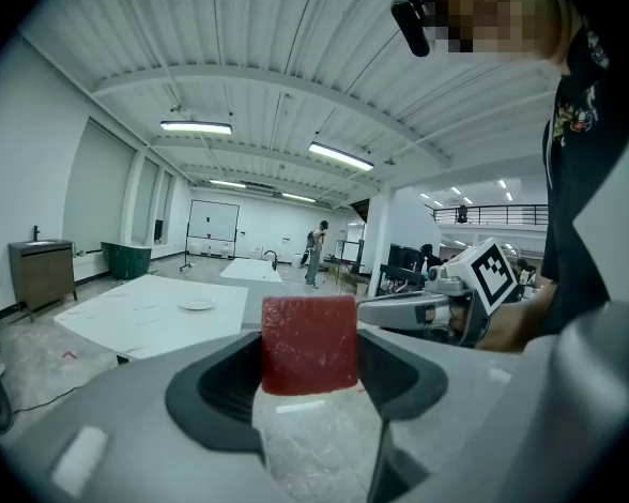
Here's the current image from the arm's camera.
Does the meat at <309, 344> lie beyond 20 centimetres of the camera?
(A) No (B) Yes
(A)
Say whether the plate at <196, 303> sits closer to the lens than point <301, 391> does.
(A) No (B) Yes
(A)
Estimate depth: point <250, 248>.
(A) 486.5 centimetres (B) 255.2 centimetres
(A)
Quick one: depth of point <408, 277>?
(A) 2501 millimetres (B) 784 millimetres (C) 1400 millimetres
(A)
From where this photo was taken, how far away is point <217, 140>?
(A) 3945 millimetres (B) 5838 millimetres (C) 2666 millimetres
(C)
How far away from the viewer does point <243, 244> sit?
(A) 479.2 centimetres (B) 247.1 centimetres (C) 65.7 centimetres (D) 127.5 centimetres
(A)
